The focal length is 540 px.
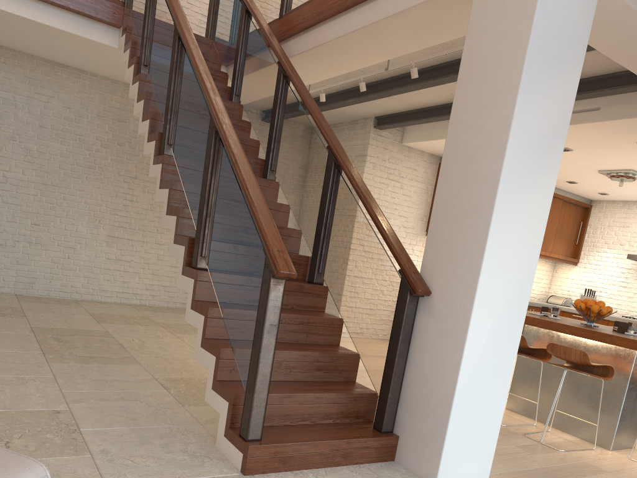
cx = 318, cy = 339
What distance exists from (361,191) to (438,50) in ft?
6.99

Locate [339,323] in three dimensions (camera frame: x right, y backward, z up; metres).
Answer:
(0.14, -3.76, 0.11)

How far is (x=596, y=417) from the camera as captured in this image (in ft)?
14.4

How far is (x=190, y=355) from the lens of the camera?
515cm

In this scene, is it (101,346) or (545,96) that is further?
(101,346)

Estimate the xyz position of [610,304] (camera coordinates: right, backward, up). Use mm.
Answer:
(4941, -9174, 610)

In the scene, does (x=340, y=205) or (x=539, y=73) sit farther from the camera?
(x=340, y=205)

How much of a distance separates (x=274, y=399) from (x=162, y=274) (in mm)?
5334

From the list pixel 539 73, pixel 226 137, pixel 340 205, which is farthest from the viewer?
pixel 340 205

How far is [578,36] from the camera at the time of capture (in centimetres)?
280

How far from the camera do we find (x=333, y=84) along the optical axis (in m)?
5.66

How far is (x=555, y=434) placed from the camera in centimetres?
450

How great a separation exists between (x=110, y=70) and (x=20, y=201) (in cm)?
193

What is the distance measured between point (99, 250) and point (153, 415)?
466cm

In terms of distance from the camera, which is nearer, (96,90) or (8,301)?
(8,301)

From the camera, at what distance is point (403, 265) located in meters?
3.14

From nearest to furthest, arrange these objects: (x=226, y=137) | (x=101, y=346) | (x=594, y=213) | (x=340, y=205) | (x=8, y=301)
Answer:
(x=226, y=137)
(x=340, y=205)
(x=101, y=346)
(x=8, y=301)
(x=594, y=213)

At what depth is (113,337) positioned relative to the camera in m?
5.37

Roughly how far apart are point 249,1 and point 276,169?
6.23ft

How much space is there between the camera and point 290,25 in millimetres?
4944

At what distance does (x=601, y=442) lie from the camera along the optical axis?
4.34 metres

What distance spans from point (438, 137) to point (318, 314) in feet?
14.3

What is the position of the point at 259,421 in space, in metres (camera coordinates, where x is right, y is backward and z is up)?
(-0.30, -2.76, -0.41)
